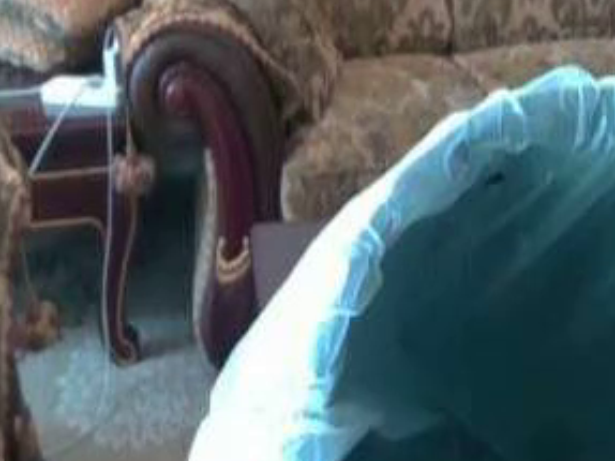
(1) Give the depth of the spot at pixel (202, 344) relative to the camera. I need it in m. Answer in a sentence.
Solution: The spot at pixel (202, 344) is at a depth of 1.64 m.
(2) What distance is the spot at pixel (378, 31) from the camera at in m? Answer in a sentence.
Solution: The spot at pixel (378, 31) is at a depth of 2.00 m.
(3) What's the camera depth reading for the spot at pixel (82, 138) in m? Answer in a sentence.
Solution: Looking through the camera, the spot at pixel (82, 138) is about 1.52 m away.
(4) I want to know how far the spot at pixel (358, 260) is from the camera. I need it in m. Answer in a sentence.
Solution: Measured from the camera, the spot at pixel (358, 260) is 0.18 m away.
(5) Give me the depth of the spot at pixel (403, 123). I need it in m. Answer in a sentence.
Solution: From the lens, the spot at pixel (403, 123) is about 1.56 m away.
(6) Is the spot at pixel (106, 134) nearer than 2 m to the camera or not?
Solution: Yes.
